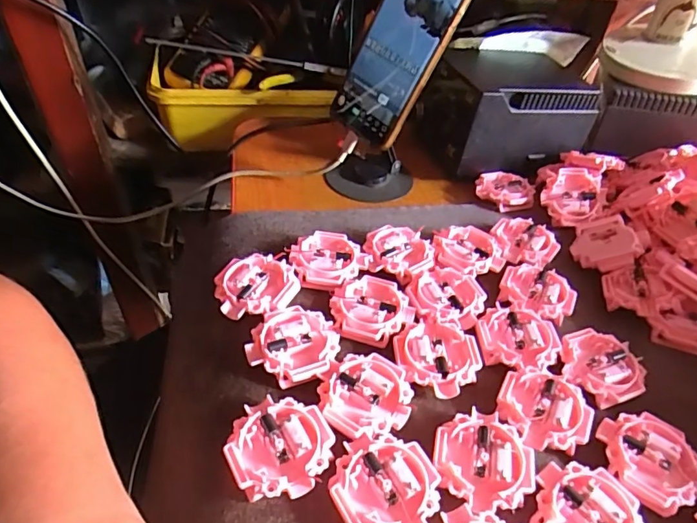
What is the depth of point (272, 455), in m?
0.25
